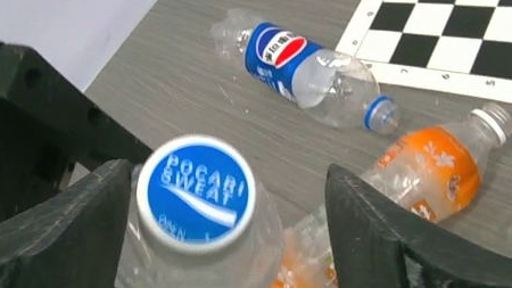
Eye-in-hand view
With fingertips that can travel 20 mm in a straight line, would the gripper manage to reach the blue-labelled bottle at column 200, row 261?
nope
If the blue cap at column 197, row 179 were slid to the blue-labelled bottle, which way would it move in the image, down or up?
down
